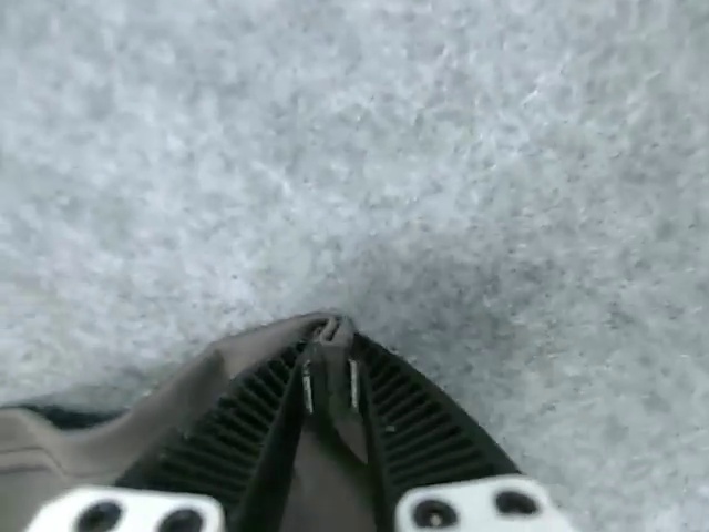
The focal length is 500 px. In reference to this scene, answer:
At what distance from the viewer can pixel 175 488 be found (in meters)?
0.081

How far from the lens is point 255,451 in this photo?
0.296ft

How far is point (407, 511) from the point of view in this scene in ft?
0.238

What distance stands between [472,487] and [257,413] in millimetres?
43

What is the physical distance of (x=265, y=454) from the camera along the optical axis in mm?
90

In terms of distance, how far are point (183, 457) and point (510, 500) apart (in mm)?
54

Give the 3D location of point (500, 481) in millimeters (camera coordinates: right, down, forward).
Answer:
(24, 34, 78)

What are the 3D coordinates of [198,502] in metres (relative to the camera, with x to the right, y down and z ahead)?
(-0.021, 0.035, 0.074)

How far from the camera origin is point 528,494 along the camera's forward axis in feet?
0.247

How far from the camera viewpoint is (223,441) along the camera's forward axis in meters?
0.092

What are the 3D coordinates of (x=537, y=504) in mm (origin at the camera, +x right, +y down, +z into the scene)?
(29, 36, 74)

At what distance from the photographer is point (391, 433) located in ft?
0.305

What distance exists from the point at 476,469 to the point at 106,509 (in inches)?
2.28

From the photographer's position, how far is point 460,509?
0.072 m

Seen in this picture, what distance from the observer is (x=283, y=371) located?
11.3cm
